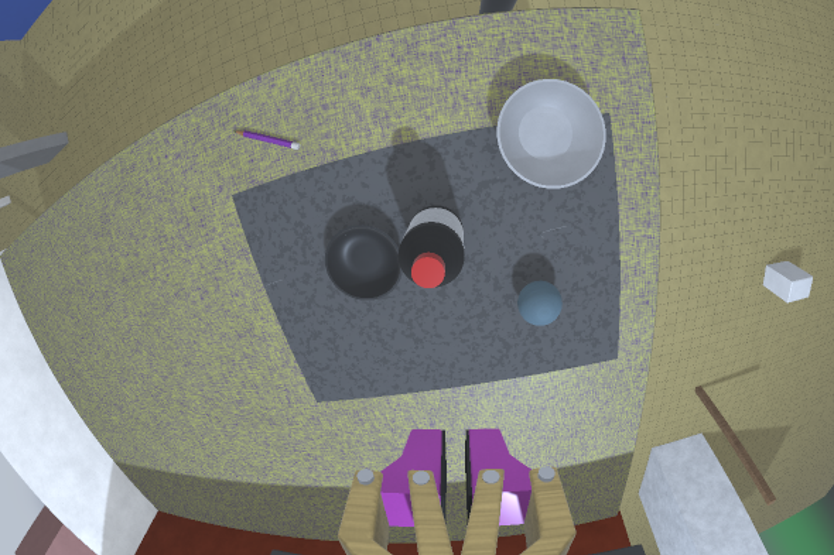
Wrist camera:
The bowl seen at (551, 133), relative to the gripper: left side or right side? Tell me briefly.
My answer: right.
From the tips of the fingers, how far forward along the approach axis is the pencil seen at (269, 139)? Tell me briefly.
35.0 centimetres from the fingertips.
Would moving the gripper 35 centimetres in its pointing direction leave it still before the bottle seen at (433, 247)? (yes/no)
no
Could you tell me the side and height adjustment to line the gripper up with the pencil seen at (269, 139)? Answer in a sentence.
Move 22.4 centimetres to the left and 11.1 centimetres up to align with the pencil seen at (269, 139).
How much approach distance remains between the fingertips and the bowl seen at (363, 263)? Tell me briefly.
Around 35.8 centimetres forward.
